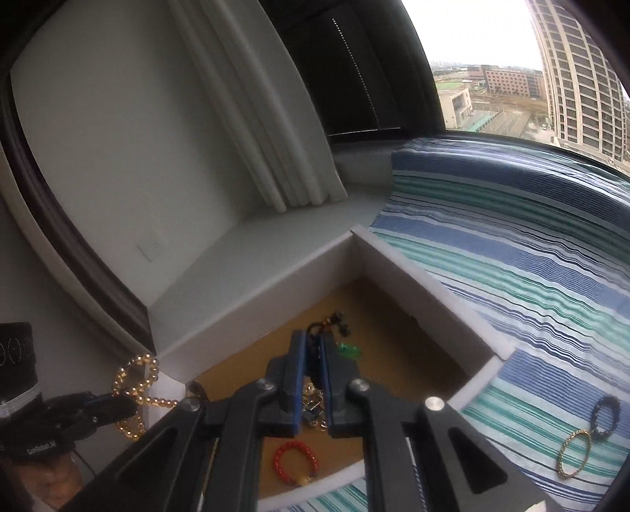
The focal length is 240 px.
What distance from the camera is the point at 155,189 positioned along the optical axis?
26.87 inches

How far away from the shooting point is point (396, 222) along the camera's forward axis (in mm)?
549

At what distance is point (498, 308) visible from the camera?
0.298 metres

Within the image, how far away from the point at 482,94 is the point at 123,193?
1.111 m

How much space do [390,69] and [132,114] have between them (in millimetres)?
822

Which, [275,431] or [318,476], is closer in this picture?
[275,431]

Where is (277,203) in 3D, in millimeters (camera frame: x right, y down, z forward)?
(-121, -216, 785)

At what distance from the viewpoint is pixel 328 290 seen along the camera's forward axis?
45.6 cm

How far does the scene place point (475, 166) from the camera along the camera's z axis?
408mm

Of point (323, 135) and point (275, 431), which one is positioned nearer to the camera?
point (275, 431)

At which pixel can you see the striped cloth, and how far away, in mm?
(512, 256), 341 mm

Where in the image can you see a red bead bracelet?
[294,461]

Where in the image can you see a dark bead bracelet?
[606,415]

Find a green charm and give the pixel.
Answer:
[348, 350]

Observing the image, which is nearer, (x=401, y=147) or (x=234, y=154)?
(x=401, y=147)

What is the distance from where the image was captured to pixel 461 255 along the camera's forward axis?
0.401m

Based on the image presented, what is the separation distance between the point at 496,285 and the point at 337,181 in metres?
0.495

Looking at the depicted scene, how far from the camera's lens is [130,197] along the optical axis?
637 mm

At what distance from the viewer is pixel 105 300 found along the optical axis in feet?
1.886

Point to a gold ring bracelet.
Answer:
[574, 452]

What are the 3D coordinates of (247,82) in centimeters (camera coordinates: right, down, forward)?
(-17.4, -49.5, 49.1)

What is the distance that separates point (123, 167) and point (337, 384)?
907 mm
